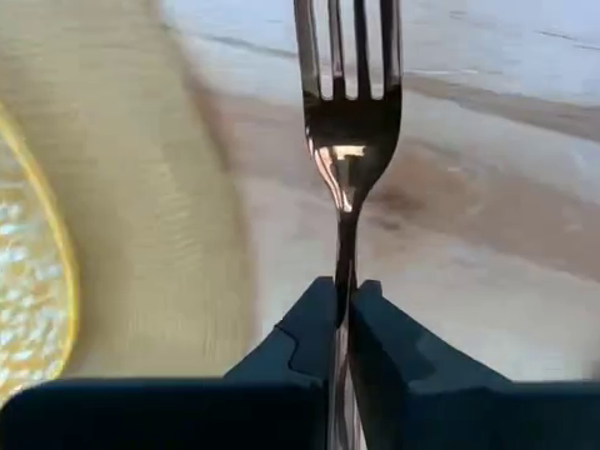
<question>Camera distance of pixel (216, 53)? A rough figure will do.</question>
<answer>Roughly 14 cm from the viewpoint.</answer>
<question>Looking at this photo, what's the depth of pixel (394, 319)? A rough figure will do.</question>
<answer>Approximately 8 cm.</answer>
<question>Find the distance between pixel (533, 104) and the camera. A rough figure will do.</question>
<answer>Approximately 12 cm.</answer>
<question>In terms of distance to the camera, which is greater: pixel (190, 178) or pixel (504, 186)?</question>
<answer>My answer is pixel (190, 178).</answer>
